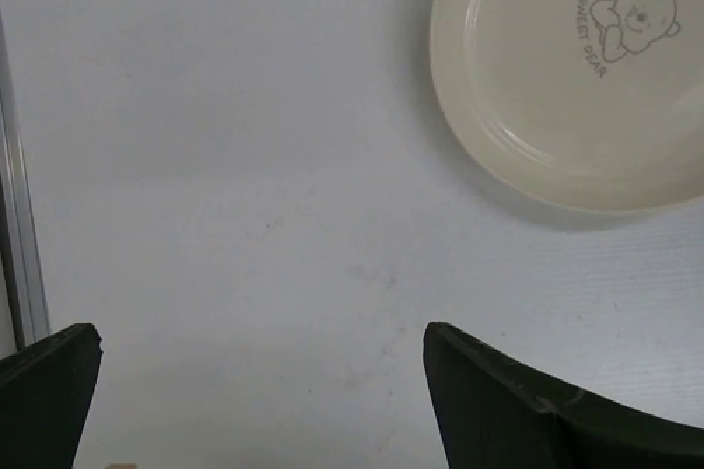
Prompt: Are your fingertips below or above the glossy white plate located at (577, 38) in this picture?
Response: Below.

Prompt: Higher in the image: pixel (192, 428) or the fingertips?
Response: The fingertips.

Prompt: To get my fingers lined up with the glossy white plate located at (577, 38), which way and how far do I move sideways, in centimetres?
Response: 18.2 centimeters to the right.

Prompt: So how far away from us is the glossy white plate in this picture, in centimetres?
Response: 31.8 centimeters.

